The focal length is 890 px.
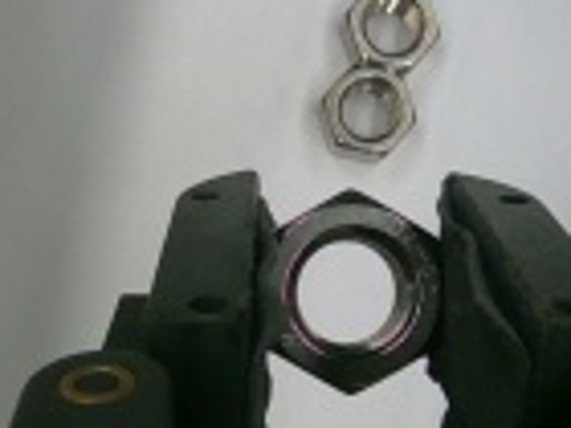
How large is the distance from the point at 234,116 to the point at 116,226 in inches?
1.60

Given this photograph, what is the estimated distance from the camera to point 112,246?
0.222 m

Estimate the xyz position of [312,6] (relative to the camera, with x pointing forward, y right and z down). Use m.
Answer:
(0.229, 0.007, -0.052)

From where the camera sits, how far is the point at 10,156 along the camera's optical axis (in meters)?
0.222

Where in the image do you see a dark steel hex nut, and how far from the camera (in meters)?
(356, 291), 0.222 meters

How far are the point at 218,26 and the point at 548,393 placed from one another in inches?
6.48

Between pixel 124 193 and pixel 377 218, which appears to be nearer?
pixel 377 218

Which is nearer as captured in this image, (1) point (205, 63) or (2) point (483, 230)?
(2) point (483, 230)

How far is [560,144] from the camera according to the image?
0.230 metres

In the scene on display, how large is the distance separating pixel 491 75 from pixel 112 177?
0.327ft

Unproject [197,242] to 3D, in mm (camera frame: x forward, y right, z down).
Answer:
(101, -10, 3)

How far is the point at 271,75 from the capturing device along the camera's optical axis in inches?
8.94

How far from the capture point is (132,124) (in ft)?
0.736

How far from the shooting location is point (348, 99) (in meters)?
0.227

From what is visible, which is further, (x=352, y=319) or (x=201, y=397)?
(x=352, y=319)

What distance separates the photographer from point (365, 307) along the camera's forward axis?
222mm

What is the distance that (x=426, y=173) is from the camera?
228 millimetres

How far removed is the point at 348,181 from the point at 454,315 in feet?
0.413
